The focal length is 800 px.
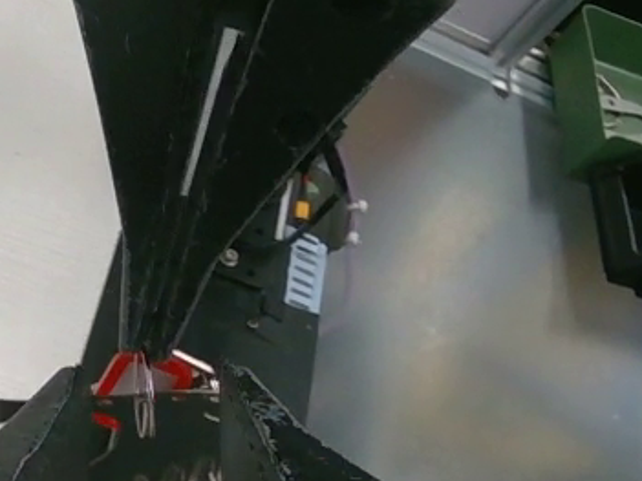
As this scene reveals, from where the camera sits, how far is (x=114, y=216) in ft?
1.89

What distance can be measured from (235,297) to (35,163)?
17.8 cm

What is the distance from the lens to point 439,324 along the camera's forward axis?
2.215ft

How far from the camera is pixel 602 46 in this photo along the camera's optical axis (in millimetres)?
967

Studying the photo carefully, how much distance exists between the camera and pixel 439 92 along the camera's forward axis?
828 millimetres

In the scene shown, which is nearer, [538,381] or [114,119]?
[114,119]

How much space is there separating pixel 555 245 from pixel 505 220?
2.15 inches

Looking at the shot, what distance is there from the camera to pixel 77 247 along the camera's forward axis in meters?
0.55

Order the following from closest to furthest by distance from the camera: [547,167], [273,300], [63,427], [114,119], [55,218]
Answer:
1. [63,427]
2. [114,119]
3. [55,218]
4. [273,300]
5. [547,167]

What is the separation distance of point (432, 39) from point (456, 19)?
1.22 inches

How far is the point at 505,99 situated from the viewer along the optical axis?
2.853 feet

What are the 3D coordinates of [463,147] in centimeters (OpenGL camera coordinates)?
(13.0, 8.7, -80.0)

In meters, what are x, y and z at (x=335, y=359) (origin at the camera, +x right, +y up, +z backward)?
(0.009, -0.090, -0.607)

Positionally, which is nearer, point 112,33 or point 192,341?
point 112,33

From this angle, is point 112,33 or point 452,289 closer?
point 112,33

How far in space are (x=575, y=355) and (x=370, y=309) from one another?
200mm

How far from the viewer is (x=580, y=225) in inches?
32.40

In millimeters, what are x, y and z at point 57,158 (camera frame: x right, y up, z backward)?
(-198, 62, -577)

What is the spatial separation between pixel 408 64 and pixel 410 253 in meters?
0.22

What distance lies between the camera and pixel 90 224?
56.3 centimetres

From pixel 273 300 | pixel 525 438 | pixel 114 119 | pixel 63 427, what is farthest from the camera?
pixel 525 438

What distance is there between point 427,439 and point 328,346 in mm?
100

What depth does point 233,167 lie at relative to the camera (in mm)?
143
